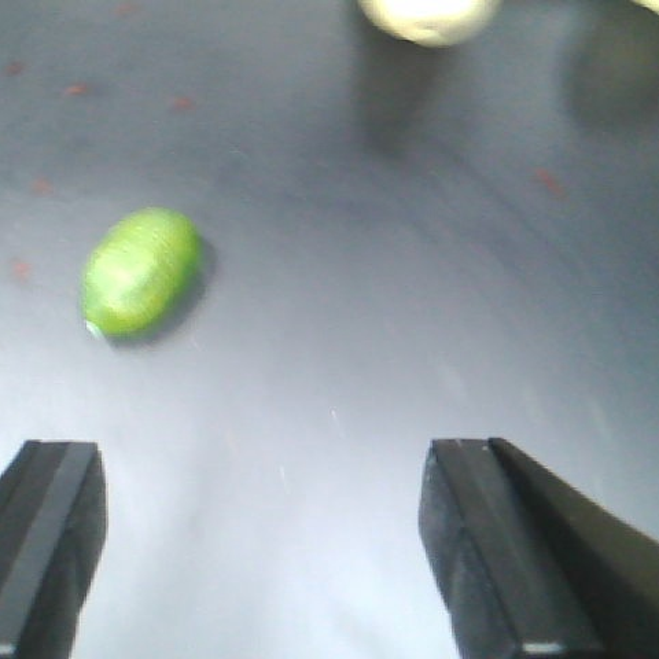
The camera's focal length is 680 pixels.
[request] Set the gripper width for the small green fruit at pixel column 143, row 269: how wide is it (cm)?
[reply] 5.5
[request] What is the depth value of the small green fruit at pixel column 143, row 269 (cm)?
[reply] 37.1
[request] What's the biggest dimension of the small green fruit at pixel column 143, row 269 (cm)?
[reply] 8.2
